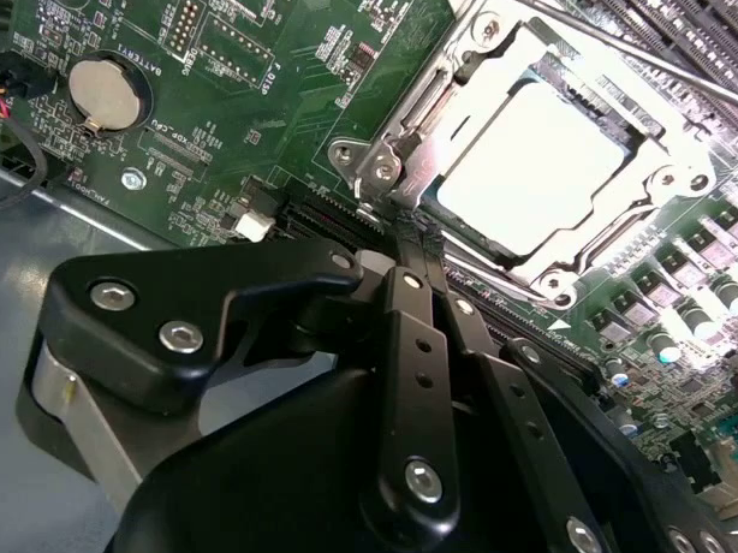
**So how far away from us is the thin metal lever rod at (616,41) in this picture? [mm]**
123 millimetres.

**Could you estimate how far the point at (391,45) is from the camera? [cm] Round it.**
13 centimetres.

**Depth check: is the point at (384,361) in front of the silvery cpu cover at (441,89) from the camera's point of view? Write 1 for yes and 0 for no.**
1

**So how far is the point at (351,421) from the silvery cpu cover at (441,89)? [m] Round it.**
0.09 metres.

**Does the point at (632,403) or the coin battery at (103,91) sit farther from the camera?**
The point at (632,403).

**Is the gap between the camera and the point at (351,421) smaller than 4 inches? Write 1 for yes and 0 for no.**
1

